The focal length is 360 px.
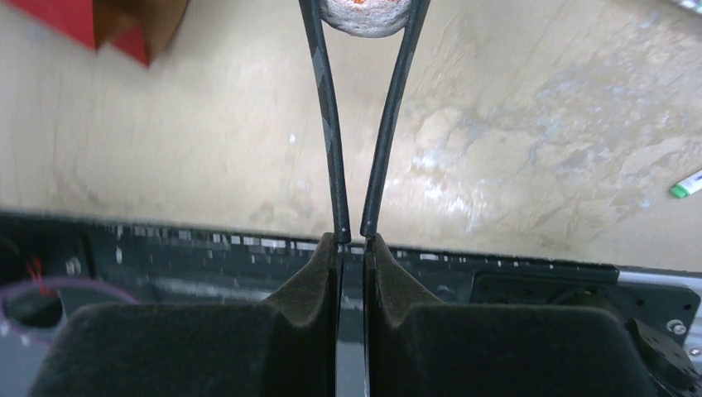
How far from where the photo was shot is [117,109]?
337 millimetres

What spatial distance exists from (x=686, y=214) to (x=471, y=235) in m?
0.183

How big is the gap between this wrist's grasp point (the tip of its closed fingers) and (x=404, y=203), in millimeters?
191

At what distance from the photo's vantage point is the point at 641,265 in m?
0.328

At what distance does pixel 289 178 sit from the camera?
1.114 ft

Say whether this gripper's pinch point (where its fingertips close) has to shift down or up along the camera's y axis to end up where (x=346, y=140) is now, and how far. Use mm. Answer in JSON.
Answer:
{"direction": "up", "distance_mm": 73}

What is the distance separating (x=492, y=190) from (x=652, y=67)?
0.495ft

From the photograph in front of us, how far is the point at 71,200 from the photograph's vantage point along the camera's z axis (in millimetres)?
376

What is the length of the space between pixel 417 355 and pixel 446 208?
0.309 metres

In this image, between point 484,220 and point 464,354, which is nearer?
point 464,354

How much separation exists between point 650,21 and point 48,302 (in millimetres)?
654

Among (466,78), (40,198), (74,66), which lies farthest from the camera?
(40,198)

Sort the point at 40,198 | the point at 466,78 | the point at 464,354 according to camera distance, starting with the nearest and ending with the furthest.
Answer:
the point at 464,354 → the point at 466,78 → the point at 40,198

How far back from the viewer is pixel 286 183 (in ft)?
1.121

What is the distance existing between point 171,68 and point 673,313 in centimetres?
51.4

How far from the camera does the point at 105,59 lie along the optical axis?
32.3cm

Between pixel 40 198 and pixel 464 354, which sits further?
pixel 40 198

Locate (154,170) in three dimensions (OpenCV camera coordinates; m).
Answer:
(-0.202, -0.032, 0.353)

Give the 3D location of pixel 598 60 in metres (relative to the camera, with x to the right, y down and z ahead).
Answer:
(0.189, -0.112, 0.277)

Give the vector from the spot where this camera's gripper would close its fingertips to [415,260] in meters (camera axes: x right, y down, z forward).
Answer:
(0.057, 0.039, 0.198)

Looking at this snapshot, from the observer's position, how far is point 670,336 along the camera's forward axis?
1.093 feet

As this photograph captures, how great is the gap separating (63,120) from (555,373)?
1.481 ft

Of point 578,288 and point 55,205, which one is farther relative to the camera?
point 55,205

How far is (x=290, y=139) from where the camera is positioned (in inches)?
12.88

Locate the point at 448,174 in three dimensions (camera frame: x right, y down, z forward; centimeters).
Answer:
(8.1, -2.6, 32.1)

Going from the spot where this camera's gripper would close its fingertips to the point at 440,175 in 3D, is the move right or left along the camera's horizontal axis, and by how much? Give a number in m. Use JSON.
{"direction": "right", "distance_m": 0.076}

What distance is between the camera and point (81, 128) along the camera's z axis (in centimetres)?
34.8
